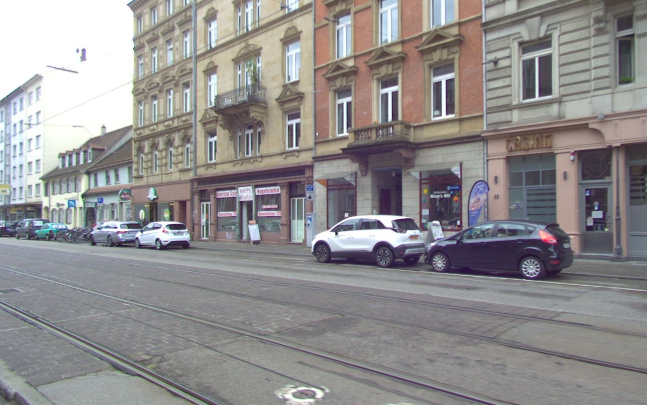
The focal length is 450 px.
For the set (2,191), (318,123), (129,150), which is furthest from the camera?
(2,191)

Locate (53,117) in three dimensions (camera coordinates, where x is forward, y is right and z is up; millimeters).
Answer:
(55270, -31912, 9742)

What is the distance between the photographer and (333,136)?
21623 mm

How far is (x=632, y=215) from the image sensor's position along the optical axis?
1329 centimetres

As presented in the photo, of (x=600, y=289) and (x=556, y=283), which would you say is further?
(x=556, y=283)

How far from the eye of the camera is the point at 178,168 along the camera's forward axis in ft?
105

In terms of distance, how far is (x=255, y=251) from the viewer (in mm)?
21071

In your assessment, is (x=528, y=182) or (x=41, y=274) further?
(x=528, y=182)

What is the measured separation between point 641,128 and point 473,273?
6951mm

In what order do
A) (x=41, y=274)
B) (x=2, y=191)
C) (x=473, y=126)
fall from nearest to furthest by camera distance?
(x=41, y=274) < (x=473, y=126) < (x=2, y=191)

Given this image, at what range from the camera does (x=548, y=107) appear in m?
14.8

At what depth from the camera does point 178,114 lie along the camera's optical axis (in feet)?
105

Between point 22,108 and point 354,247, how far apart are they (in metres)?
62.3

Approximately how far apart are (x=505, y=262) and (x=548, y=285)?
2447 mm

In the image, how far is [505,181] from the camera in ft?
51.8

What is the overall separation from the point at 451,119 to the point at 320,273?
903 centimetres

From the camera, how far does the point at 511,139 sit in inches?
616

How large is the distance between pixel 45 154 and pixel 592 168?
5741cm

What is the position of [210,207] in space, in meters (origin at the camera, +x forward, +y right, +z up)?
(31.22, -7.64, -0.36)

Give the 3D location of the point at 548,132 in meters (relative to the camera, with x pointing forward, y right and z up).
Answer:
(14.74, 7.52, 2.27)

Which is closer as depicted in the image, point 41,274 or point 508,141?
point 41,274

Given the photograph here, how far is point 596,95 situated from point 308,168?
13.0 meters

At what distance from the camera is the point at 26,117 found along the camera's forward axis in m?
59.0
